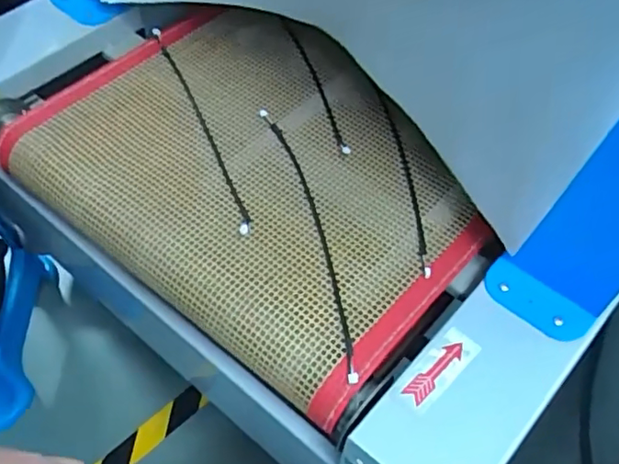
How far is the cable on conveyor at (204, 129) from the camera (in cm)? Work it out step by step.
Opposite edges: (156, 29), (249, 234)
Physical size ≈ 20.6 cm
Size in pixels = √((249 − 156)² + (234 − 29)²) = 225 px
Focal length ≈ 590 px
Depth = focal length × physical size ÷ size in pixels = 590 × 20.6 ÷ 225 = 54.0 cm
